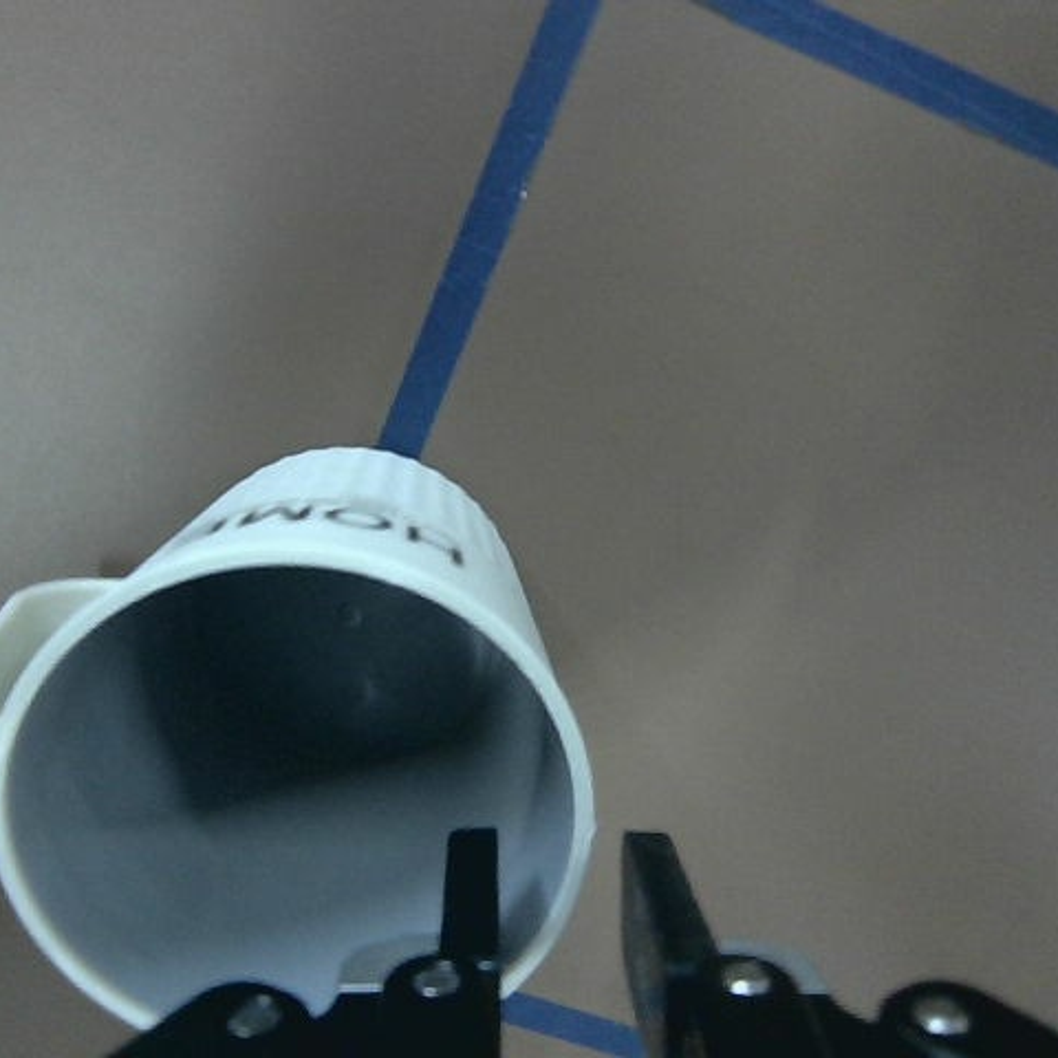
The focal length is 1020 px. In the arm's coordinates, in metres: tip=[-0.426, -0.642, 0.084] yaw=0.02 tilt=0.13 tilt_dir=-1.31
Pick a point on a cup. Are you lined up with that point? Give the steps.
Cup: at (144, 776)
Spot straight below the gripper: (558, 898)
Offset right in the image ≈ -0.072 m
Offset up in the image ≈ 0.006 m
Image right, in the arm's axes = (cos(yaw), sin(yaw)) = (cos(0.02), sin(0.02)) = (1.000, 0.020)
Image up, in the arm's axes = (-sin(yaw), cos(yaw)) = (-0.020, 1.000)
Move = offset right × image right + offset up × image up = -0.072 × (1.000, 0.020) + 0.006 × (-0.020, 1.000) = (-0.072, 0.005) m
Target = tip + move = (-0.426, -0.642) + (-0.072, 0.005) = (-0.498, -0.637) m
Length of the move = √((-0.072)² + 0.005²) = 0.072 m
Lined up (within 0.02 m)? 0.072 ≥ 0.02, so no
